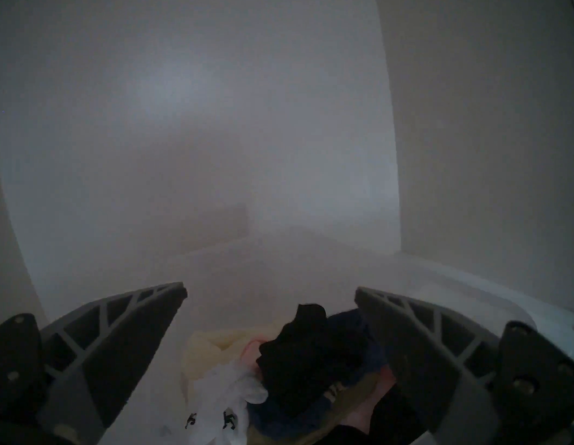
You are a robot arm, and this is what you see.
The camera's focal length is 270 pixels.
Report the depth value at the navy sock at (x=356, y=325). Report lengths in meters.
The camera sees the navy sock at (x=356, y=325) at a depth of 0.316 m.
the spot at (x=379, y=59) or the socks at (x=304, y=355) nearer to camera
In the comparison between the spot at (x=379, y=59) and the socks at (x=304, y=355), the closer to the camera is the socks at (x=304, y=355).
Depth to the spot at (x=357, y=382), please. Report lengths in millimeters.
The estimated depth of the spot at (x=357, y=382) from the camera is 278 mm.
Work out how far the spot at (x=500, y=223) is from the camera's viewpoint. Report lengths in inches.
The camera sees the spot at (x=500, y=223) at a depth of 21.6 in.
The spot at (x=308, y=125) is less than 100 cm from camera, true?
yes
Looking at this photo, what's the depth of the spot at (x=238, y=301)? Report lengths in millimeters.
From the lens, the spot at (x=238, y=301) is about 636 mm away.
